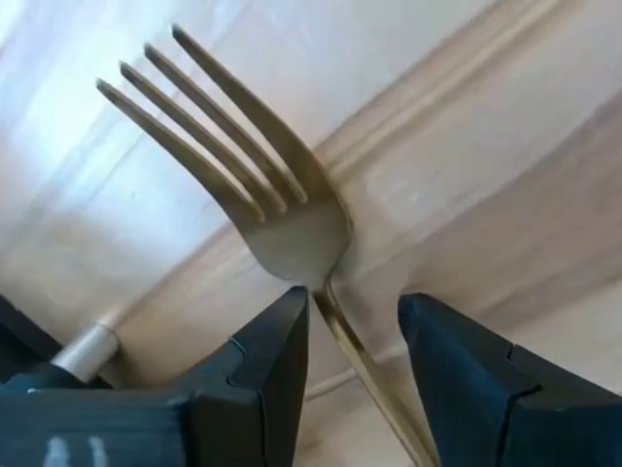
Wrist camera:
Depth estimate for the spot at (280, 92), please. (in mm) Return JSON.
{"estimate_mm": 99}
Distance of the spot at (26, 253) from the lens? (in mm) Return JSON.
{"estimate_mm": 137}
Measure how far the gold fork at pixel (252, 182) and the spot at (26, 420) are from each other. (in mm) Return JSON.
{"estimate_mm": 81}
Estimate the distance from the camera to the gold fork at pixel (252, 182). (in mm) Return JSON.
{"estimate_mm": 111}
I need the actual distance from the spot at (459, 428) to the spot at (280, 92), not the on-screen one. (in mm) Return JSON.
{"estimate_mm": 80}
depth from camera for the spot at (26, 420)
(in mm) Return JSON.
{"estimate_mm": 35}
